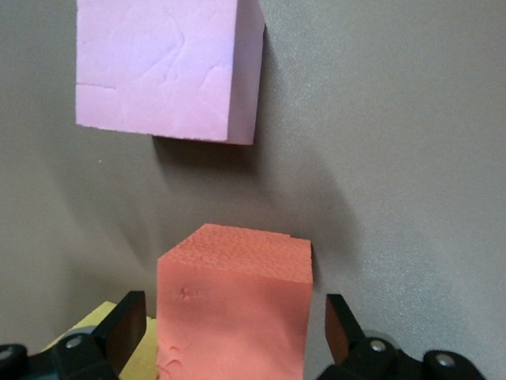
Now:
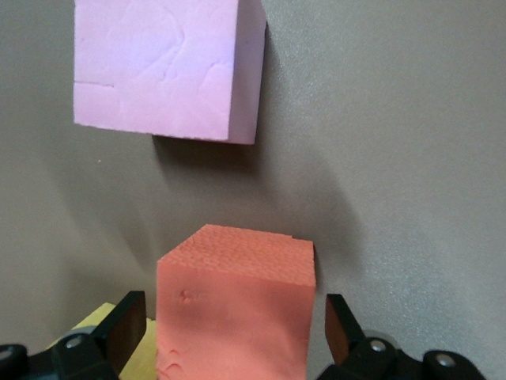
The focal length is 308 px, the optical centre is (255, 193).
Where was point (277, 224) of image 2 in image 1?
[275, 223]
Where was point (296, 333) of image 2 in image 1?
[293, 329]
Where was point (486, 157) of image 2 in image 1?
[480, 157]
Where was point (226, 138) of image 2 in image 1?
[225, 138]
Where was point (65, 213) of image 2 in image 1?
[66, 212]
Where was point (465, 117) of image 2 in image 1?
[459, 118]
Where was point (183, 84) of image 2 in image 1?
[183, 86]
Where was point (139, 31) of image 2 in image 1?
[140, 34]
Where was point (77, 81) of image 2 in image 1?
[79, 83]
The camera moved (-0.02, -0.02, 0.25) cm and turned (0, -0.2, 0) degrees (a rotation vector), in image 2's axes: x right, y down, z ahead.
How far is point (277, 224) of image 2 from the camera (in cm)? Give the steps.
In image 1: (275, 223)
Lens distortion: small
With the camera's turn undone = (275, 223) rotated by (0, 0.2, 0) degrees = (276, 223)
Parallax in x = 276 − 277 = -1 px, too small to triangulate
Estimated depth ≈ 16.6 cm
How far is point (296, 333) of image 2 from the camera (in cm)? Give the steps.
In image 1: (293, 329)
Lens distortion: small
With the camera's turn undone = (293, 329) rotated by (0, 0.2, 0) degrees = (294, 329)
Parallax in y = 329 − 333 = -4 px, too small to triangulate
Estimated depth ≈ 10.9 cm
